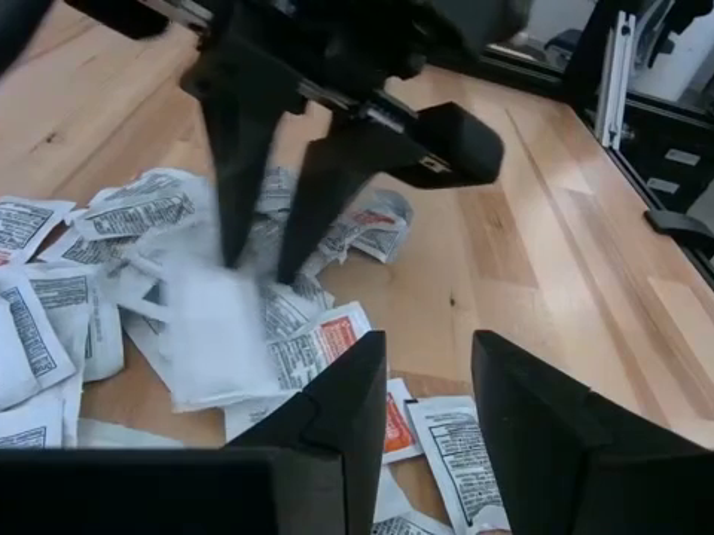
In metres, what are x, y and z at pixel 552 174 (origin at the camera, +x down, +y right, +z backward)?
(-0.079, 0.165, -0.396)

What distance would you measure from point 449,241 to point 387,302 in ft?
0.241

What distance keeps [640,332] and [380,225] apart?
0.158 meters

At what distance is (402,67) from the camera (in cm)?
19.4

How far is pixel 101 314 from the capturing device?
0.599ft

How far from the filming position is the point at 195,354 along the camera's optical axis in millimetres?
178

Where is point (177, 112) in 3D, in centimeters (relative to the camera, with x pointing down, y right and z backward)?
(-10.3, -11.8, -32.6)

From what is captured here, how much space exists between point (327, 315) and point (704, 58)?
4.377 m

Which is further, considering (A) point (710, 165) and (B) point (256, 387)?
(A) point (710, 165)

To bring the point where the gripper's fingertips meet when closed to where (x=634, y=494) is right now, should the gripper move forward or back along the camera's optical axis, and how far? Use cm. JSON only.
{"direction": "back", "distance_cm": 6.2}

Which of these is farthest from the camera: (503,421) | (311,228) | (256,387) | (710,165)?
(710,165)

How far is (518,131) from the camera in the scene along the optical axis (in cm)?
45.5

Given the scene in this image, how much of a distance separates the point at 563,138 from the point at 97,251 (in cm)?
43.0

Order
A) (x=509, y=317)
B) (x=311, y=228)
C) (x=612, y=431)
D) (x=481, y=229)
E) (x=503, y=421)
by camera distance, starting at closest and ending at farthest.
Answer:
(x=612, y=431) < (x=503, y=421) < (x=311, y=228) < (x=509, y=317) < (x=481, y=229)

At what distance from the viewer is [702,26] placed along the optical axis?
3.038m

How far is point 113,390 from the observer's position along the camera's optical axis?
0.167 meters

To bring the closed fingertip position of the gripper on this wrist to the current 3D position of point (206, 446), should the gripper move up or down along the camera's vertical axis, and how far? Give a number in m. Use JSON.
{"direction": "down", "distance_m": 0.038}

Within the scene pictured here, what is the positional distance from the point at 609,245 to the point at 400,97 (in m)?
0.232

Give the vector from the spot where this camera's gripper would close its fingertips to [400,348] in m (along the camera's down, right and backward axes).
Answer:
(0.016, 0.002, -0.103)

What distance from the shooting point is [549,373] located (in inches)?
3.15

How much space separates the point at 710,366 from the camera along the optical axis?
250 millimetres

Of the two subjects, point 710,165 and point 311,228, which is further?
point 710,165

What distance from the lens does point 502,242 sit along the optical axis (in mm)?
296

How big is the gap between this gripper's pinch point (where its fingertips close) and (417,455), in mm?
77

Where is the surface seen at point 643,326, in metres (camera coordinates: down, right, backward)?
(0.034, 0.164, -0.264)

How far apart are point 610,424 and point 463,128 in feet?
0.596

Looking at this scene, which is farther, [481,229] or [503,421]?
[481,229]
